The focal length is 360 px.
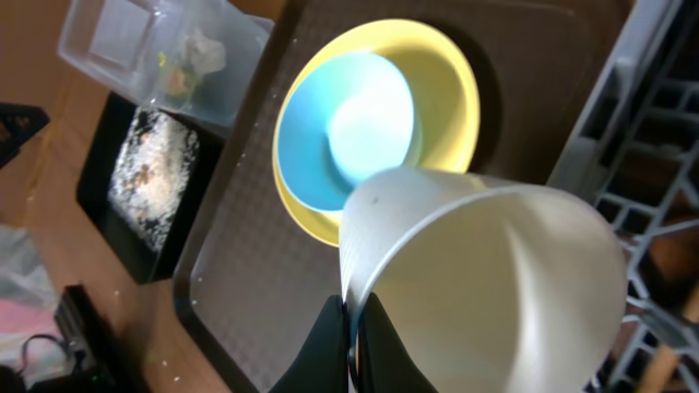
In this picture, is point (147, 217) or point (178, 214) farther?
point (147, 217)

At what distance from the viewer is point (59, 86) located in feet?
2.411

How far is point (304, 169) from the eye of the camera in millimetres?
294

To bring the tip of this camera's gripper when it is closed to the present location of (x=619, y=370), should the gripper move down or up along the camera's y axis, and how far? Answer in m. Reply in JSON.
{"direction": "down", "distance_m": 0.054}

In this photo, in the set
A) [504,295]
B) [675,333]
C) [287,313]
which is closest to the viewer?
[504,295]

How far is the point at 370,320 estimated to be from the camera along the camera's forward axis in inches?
2.99

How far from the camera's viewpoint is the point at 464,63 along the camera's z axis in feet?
0.806

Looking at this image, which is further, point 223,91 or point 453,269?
point 223,91

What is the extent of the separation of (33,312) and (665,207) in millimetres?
1223

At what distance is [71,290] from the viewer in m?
0.560

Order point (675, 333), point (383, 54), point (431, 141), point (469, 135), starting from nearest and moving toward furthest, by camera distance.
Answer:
1. point (675, 333)
2. point (469, 135)
3. point (431, 141)
4. point (383, 54)

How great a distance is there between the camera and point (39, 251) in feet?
2.286

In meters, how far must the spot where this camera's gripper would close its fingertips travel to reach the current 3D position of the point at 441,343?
0.060

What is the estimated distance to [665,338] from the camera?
16.5 cm

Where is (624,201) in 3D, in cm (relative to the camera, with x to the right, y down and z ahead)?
(14.9, 0.4, 18.8)

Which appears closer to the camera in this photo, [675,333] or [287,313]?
[675,333]

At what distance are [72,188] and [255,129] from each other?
491 mm

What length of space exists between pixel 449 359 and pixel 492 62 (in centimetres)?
20.8

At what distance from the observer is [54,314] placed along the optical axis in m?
0.565

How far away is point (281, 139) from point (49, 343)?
48.8cm

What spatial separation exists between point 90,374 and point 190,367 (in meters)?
0.167

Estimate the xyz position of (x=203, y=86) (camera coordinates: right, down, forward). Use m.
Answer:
(-0.164, -0.125, 0.407)

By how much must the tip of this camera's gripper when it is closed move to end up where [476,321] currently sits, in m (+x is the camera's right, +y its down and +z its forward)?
(0.050, 0.014, 0.041)

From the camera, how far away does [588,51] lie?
221 mm

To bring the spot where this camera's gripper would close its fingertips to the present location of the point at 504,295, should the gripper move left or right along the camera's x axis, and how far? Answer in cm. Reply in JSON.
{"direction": "right", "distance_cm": 6.0}

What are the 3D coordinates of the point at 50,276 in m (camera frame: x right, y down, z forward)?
(-0.546, 0.152, 0.648)

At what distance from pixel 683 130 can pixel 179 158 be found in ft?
1.548
